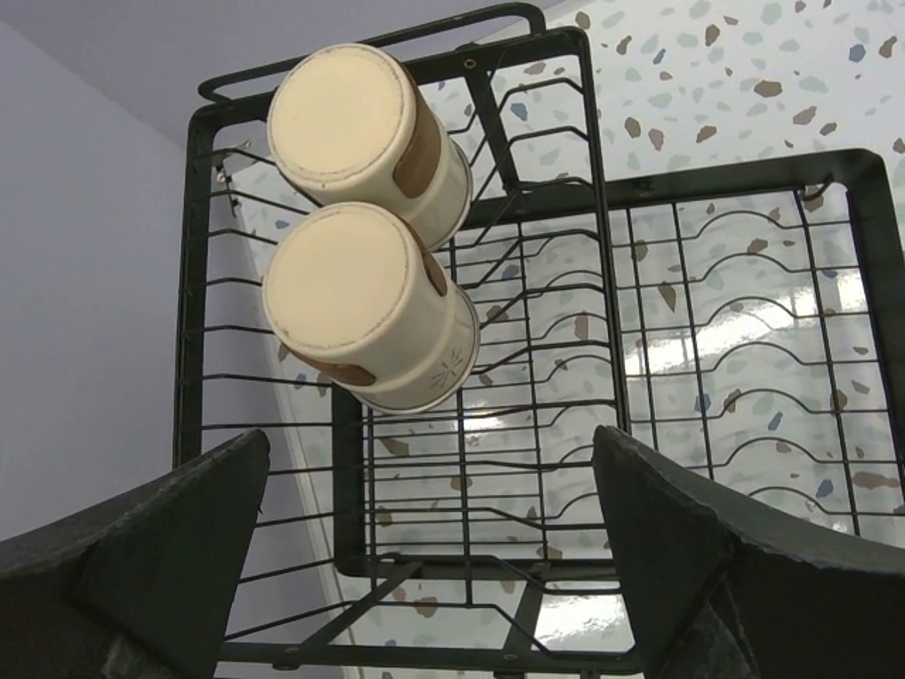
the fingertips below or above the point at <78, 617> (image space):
above
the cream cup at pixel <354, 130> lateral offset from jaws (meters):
left 0.034
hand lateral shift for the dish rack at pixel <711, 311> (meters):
right 0.208
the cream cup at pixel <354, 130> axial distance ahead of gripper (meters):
0.129
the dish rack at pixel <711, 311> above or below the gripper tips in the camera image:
above
